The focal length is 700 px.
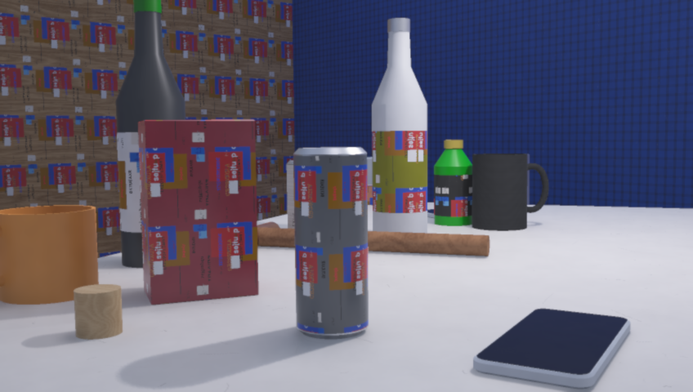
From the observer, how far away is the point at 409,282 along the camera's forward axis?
678 millimetres

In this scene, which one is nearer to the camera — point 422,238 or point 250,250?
point 250,250

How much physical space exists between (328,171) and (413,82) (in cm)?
49.5

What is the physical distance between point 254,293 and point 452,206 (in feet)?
1.772

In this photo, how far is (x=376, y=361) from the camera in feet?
1.447

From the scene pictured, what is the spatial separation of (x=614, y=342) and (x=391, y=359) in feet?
0.472

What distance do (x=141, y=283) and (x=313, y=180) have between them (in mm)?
292

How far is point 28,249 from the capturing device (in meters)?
0.602

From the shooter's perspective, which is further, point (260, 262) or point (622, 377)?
point (260, 262)

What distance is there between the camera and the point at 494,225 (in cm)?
104.5

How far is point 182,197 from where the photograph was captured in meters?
0.601

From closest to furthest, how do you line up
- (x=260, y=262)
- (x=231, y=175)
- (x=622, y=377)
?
(x=622, y=377), (x=231, y=175), (x=260, y=262)

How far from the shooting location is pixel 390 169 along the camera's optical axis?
3.062 feet

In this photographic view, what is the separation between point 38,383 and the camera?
1.338 feet

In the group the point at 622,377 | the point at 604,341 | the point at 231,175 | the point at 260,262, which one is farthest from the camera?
the point at 260,262

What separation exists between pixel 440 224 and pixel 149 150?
0.622m

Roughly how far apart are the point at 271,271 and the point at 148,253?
0.172m

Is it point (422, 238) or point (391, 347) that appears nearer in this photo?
point (391, 347)

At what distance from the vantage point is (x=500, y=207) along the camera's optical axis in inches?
40.96

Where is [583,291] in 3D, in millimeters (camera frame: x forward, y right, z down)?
(630, 213, 87)

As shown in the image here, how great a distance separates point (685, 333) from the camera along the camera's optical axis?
0.494 meters

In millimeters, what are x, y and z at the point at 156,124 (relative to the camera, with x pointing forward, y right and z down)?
(588, -160, -60)

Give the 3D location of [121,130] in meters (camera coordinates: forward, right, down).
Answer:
(0.770, -0.248, -0.073)
